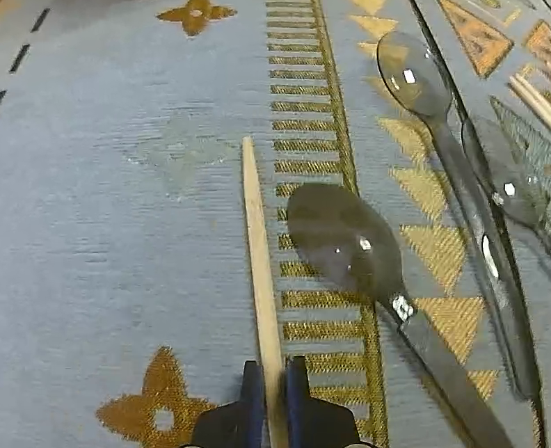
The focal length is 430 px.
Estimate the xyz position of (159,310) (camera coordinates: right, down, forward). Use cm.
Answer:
(-3.9, 2.9, 13.7)

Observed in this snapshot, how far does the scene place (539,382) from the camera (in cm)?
12.6

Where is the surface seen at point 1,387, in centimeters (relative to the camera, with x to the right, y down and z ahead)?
(-9.9, 5.6, 12.1)

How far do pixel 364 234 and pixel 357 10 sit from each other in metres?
0.149

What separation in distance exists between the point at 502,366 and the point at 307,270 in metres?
0.078

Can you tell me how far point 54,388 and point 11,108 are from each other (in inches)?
5.73

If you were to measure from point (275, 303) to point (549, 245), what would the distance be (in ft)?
0.389

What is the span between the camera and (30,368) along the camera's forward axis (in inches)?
4.94

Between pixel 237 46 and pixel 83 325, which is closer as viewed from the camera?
pixel 83 325

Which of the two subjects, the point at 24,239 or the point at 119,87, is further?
the point at 119,87

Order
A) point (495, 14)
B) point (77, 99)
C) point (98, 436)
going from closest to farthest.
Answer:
point (98, 436)
point (77, 99)
point (495, 14)

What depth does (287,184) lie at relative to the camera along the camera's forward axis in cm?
16.3

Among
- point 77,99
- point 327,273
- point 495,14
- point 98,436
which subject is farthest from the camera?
point 495,14

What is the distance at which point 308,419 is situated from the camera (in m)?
0.087

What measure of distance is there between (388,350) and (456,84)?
0.465ft

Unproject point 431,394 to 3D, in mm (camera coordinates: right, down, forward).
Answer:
(51, 55, 125)

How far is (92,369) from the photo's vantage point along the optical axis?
12.7cm

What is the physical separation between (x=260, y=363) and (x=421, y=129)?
0.399ft

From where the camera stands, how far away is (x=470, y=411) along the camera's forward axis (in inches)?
4.78

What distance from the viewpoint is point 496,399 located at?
124mm

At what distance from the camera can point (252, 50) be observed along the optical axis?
202mm

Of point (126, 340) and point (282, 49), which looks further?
point (282, 49)

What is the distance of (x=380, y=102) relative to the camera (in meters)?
0.186
